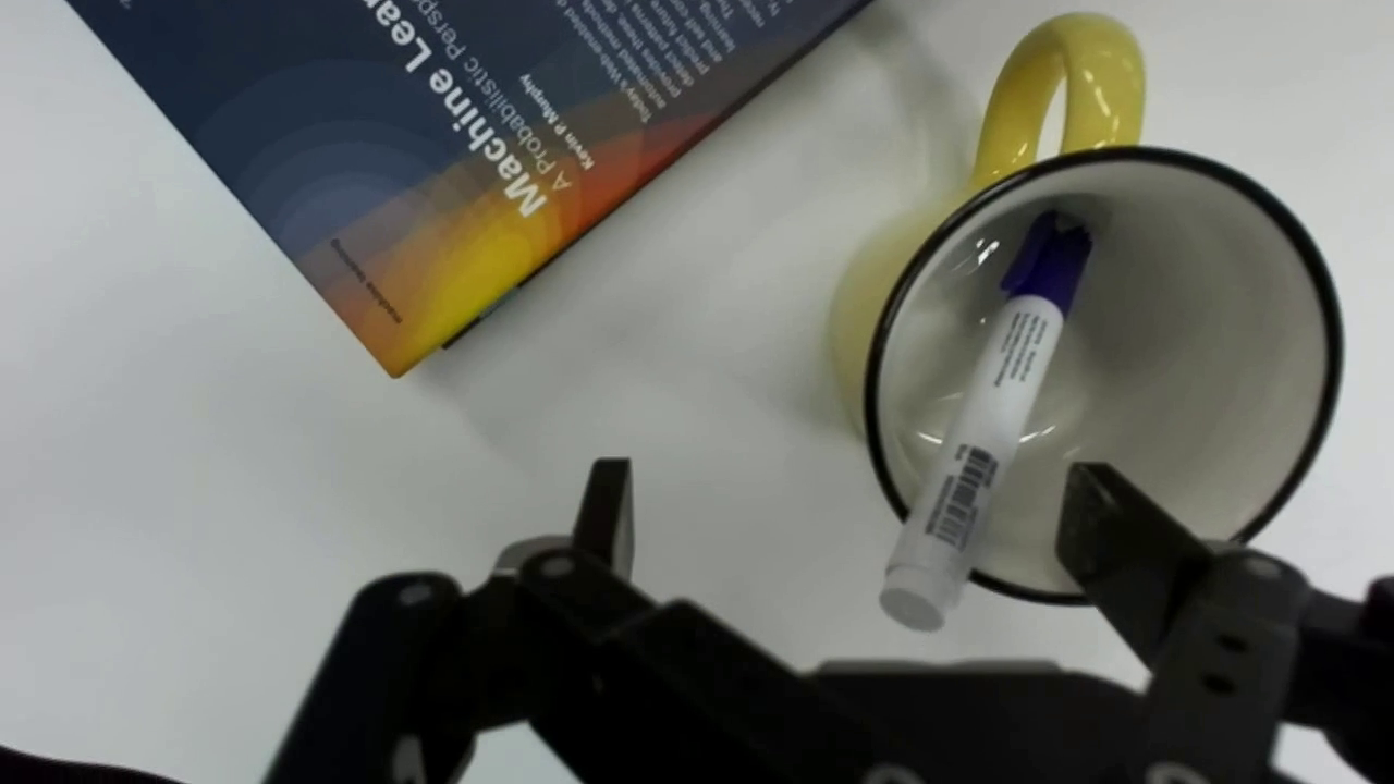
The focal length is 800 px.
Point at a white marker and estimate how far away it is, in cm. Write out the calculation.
Location: (992, 403)
Edges: (956, 411), (1021, 435)
Span in the image = √((1021 - 956)² + (435 - 411)²) = 69 px
Physical span ≈ 1.4 cm
Distance from the camera = focal length × physical span / span in the image = 800 × 1.4 / 69 = 16.2 cm
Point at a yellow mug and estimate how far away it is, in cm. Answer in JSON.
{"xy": [1220, 282], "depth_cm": 17.7}
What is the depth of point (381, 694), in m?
0.089
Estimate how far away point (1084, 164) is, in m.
0.151
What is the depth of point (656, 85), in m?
0.189
